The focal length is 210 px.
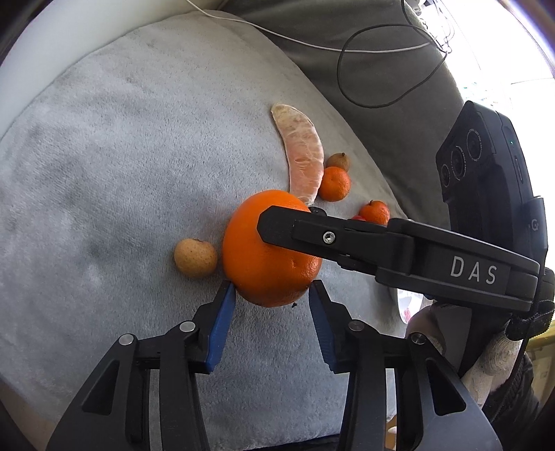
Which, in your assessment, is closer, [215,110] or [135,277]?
[135,277]

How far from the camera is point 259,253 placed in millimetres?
107

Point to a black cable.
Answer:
(370, 106)

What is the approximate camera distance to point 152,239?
0.119m

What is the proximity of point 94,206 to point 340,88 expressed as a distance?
1.082 feet

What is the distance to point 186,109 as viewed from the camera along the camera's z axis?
141 millimetres

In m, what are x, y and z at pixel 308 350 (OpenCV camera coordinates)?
(0.034, 0.117, 0.182)

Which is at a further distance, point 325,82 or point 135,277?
point 325,82

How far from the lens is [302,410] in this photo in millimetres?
170

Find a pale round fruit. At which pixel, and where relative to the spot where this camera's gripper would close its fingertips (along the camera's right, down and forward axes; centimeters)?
[196, 257], offset (-4.4, -1.9, -1.4)

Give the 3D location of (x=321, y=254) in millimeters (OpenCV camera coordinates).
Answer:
(19, 9, 83)

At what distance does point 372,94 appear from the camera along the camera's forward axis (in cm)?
24.1

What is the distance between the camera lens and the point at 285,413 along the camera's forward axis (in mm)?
157

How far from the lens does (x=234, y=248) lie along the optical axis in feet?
0.370

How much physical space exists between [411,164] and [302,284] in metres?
0.334

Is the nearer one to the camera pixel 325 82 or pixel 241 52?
pixel 241 52

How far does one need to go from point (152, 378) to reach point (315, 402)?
0.581 ft

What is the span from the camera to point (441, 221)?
36.6cm

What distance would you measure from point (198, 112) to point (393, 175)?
1.153 feet
